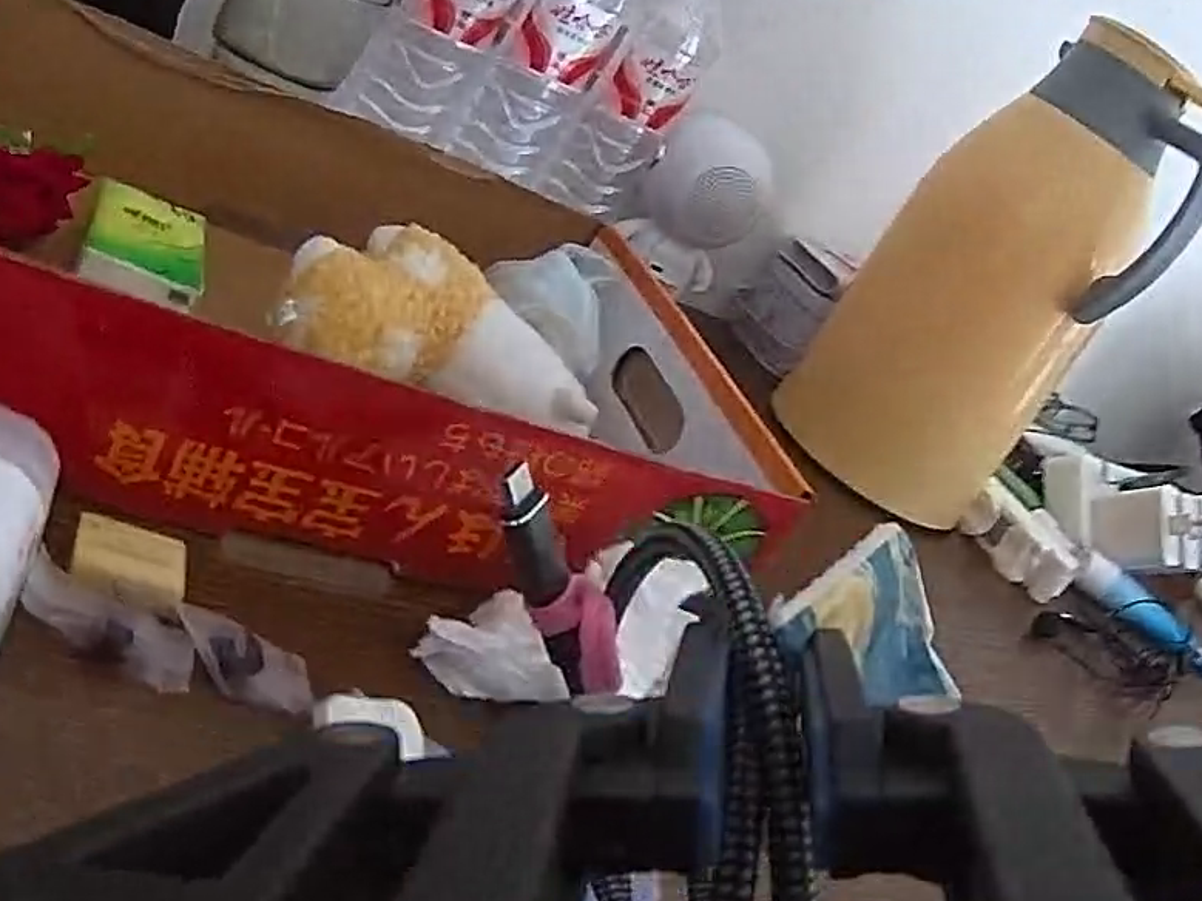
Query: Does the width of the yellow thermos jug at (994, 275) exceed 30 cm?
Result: no
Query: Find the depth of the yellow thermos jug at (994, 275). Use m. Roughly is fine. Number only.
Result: 0.64
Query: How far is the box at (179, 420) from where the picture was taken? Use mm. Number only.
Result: 283
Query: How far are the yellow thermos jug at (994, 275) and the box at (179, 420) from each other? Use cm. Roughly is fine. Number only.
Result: 46
